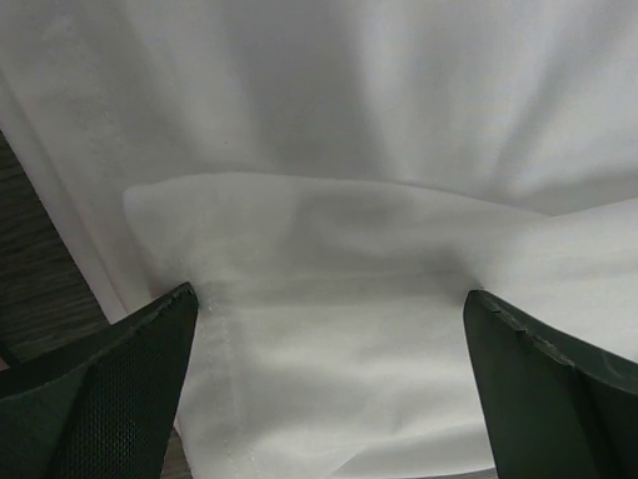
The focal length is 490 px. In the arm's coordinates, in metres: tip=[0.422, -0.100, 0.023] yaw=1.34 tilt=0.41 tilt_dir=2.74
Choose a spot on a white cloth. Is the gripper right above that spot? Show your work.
White cloth: at (507, 115)
Where the gripper would land: (333, 288)
Gap right in the picture ≈ 0.047 m
Gap up in the picture ≈ 0.053 m
Picture right, in the arm's axes = (cos(yaw), sin(yaw)) = (cos(1.34), sin(1.34)) = (0.229, 0.973)
Picture up, in the arm's axes = (-sin(yaw), cos(yaw)) = (-0.973, 0.229)
Move = gap right · picture right + gap up · picture up = 0.047 · (0.229, 0.973) + 0.053 · (-0.973, 0.229) = (-0.041, 0.058) m
New position = tip + move = (0.422, -0.100) + (-0.041, 0.058) = (0.381, -0.042) m
Length of the move = √((-0.041)² + 0.058²) = 0.071 m
Lined up (within 0.02 m)? 0.071 ≥ 0.02, so no
